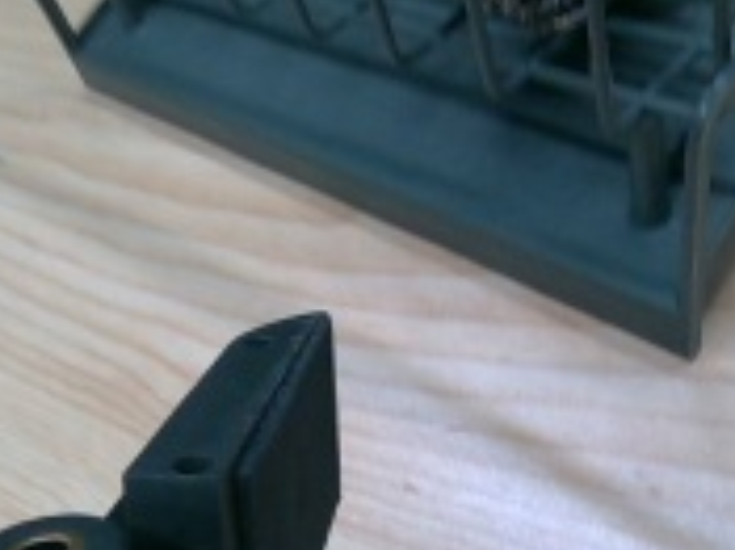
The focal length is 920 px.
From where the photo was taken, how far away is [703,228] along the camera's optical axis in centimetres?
16.2

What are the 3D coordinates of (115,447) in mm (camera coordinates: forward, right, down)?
(209, -55, 38)

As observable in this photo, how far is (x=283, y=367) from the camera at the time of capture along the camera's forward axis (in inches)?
3.52

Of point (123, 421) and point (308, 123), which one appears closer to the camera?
point (123, 421)

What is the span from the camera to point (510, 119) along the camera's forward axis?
0.704 ft

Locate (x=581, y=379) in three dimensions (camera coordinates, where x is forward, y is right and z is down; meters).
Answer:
(0.184, 0.044, 0.022)

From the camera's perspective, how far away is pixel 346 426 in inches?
7.62

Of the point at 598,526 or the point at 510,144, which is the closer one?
the point at 598,526

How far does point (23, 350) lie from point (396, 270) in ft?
0.314

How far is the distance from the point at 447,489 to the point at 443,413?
1.8cm

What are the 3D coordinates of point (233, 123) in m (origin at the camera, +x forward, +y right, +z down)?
(0.263, -0.036, -0.041)

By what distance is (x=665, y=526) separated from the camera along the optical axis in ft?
0.512

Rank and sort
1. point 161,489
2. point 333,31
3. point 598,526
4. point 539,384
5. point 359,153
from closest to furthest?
point 161,489 < point 598,526 < point 539,384 < point 359,153 < point 333,31

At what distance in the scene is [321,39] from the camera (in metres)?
0.255

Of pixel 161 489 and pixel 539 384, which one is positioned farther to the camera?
pixel 539 384

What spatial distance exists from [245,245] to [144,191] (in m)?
0.046

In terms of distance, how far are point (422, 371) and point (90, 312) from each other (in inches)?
3.68

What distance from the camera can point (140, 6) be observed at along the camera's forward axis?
0.305 meters

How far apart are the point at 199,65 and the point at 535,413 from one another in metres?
0.155

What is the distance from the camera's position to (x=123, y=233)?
0.862 ft

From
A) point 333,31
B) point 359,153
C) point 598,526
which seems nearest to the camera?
point 598,526

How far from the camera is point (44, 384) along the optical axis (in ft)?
0.752

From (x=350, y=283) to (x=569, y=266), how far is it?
0.057m
